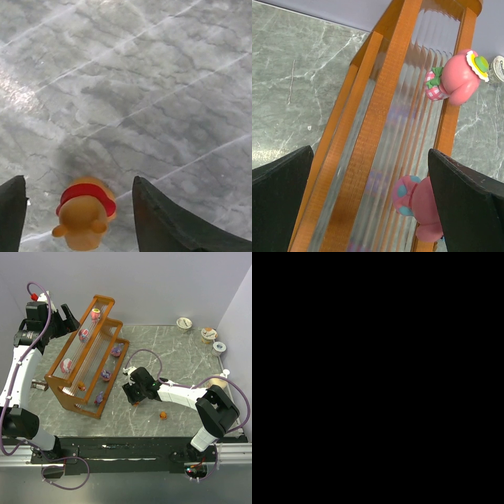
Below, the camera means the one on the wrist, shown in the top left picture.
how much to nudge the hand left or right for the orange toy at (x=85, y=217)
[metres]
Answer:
0.004 meters to the right
